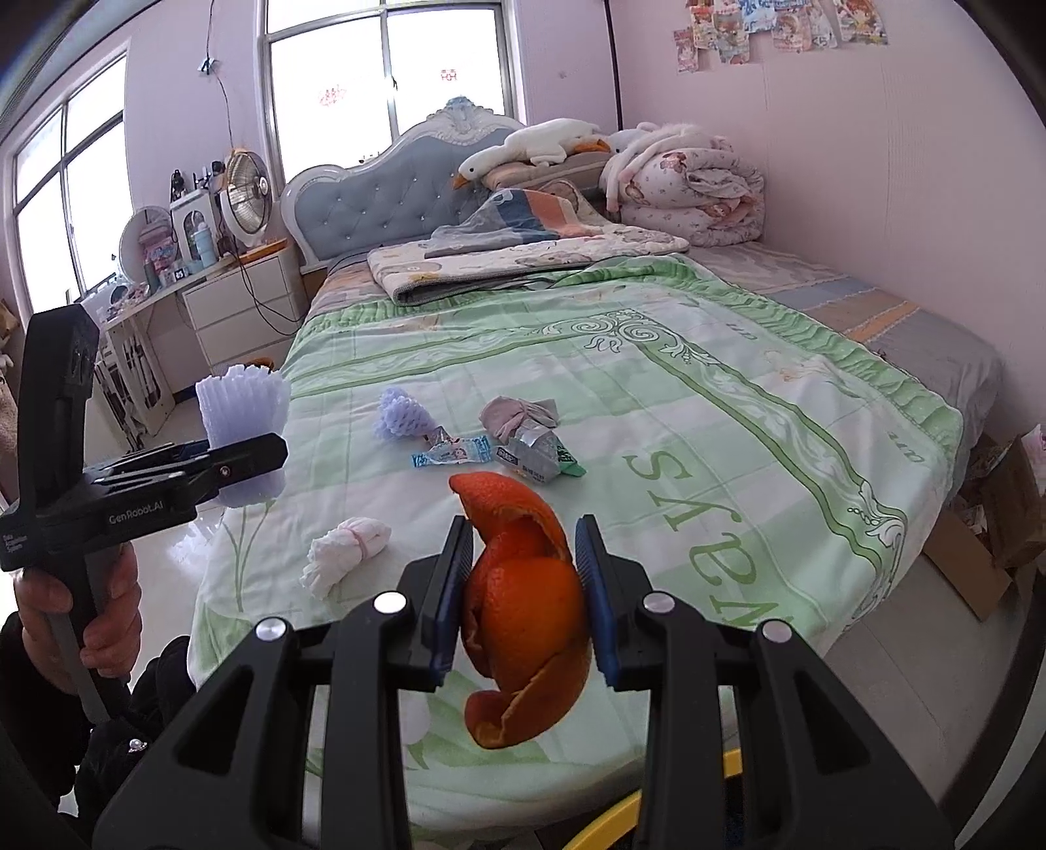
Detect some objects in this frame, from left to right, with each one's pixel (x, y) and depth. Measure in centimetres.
1. electric fan: [246, 196]; 132.6 cm
2. blue snack wrapper: [478, 450]; 41.0 cm
3. folded blanket: [486, 252]; 120.3 cm
4. folded blanket: [509, 218]; 146.4 cm
5. white goose plush toy: [550, 142]; 156.0 cm
6. folded blanket: [622, 167]; 137.9 cm
7. folded blanket: [706, 197]; 122.1 cm

